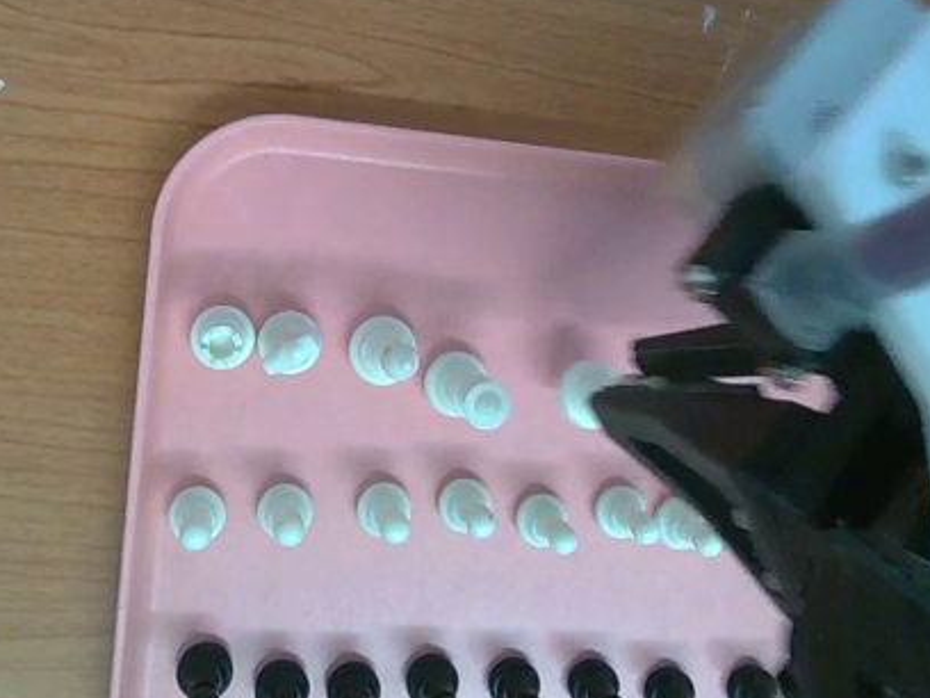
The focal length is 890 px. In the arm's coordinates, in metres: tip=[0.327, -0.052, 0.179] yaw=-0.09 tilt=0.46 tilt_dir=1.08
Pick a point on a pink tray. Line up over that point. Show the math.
Pink tray: pixel (532, 258)
Going straight down, the gripper lands at: (284, 379)
Gap right in the picture ~ 0.074 m
Gap up in the picture ~ 0.034 m
Picture right, in the arm's axes = (cos(yaw), sin(yaw)) = (cos(-0.09), sin(-0.09)) = (0.996, -0.090)
Picture up, in the arm's axes = (-sin(yaw), cos(yaw)) = (0.090, 0.996)
Move = gap right * picture right + gap up * picture up = 0.074 * (0.996, -0.090) + 0.034 * (0.090, 0.996) = (0.077, 0.027) m
Target = tip + move = (0.327, -0.052) + (0.077, 0.027) = (0.404, -0.025) m
Distance to move = sqrt(0.077**2 + 0.027**2) = 0.082 m
Lined up before the move (within 0.02 m)? 0.082 >= 0.02, so no
